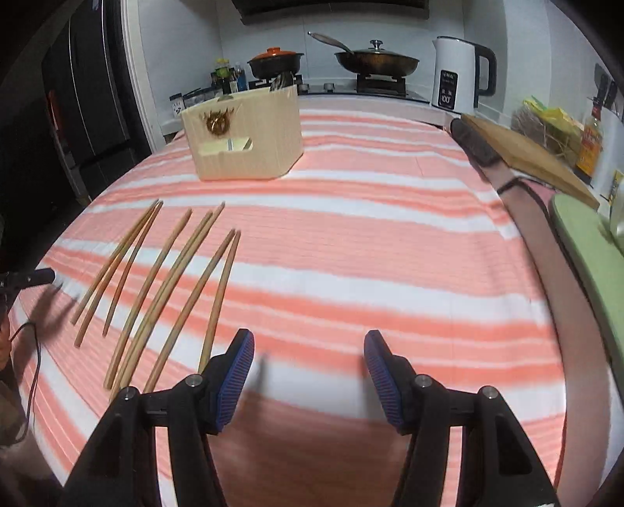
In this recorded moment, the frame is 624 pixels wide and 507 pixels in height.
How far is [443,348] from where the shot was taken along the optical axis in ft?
0.456

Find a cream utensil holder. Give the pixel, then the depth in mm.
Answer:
[242,137], 275 mm

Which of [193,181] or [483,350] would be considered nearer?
[483,350]

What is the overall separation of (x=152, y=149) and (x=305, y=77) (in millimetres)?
825

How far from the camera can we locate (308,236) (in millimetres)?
227

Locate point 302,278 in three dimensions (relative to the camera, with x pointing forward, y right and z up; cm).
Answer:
(19.3, -0.4, -0.7)

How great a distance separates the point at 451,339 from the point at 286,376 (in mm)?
115

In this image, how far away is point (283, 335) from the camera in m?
0.160

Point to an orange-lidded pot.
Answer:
(275, 62)

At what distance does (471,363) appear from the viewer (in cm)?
12.6

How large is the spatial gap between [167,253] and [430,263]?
263mm

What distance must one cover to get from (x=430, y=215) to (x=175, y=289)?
27.0cm

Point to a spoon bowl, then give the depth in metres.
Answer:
[283, 80], 0.291 metres

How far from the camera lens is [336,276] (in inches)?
7.54

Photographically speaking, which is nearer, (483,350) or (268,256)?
(483,350)

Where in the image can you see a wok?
(374,62)

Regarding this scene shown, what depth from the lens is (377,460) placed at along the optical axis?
9.8 cm

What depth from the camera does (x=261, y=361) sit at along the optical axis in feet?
0.486

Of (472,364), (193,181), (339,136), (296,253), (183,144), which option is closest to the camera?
(472,364)

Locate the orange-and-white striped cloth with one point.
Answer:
(390,234)

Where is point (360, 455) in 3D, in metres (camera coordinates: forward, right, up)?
(0.102, 0.030, -0.104)

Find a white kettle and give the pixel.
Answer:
[458,78]

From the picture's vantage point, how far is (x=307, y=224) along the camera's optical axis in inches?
9.43
